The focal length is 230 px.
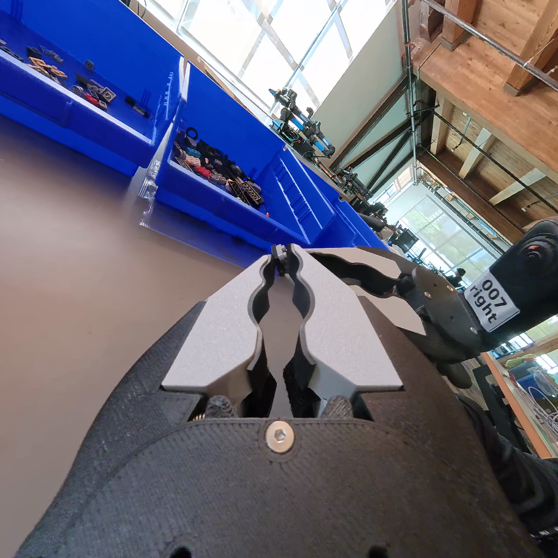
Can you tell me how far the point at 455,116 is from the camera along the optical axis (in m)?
4.935

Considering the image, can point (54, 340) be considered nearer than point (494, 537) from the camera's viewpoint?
No

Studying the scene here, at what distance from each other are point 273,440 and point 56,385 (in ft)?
0.401

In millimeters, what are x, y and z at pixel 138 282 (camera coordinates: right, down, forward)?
(-107, 3, 178)

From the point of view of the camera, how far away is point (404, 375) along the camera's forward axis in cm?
6.7

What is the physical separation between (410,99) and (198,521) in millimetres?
6510

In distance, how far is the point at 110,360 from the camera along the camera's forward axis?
0.437 feet

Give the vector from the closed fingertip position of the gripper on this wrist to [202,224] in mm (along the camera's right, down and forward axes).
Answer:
(-94, -51, 134)

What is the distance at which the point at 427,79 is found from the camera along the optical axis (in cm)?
396.6

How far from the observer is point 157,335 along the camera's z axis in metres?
0.161

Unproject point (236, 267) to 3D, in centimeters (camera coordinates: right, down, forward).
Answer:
(-5.0, -1.3, 27.5)

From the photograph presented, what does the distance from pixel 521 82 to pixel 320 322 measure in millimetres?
5161

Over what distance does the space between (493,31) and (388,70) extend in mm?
1362

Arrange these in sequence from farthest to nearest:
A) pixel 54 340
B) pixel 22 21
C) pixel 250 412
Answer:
pixel 22 21 > pixel 250 412 > pixel 54 340

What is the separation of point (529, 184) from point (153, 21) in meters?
6.373

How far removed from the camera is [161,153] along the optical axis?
1.077 ft

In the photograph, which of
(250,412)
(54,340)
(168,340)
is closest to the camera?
(168,340)

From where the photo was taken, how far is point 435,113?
16.135 feet

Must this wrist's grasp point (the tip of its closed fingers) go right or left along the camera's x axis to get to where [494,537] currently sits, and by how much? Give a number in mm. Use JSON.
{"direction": "right", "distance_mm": 36}

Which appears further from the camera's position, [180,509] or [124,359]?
[124,359]

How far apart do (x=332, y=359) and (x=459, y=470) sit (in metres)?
0.034

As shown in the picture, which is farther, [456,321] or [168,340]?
[456,321]

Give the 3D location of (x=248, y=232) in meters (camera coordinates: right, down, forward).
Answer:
(-0.040, -0.060, 0.303)

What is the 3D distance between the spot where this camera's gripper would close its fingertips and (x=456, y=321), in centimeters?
13.9

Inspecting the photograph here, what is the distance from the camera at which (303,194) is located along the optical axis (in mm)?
386

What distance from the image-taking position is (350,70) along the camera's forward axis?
3.591m

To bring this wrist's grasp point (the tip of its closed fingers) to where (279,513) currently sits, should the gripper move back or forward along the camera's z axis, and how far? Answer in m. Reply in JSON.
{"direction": "back", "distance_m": 0.112}
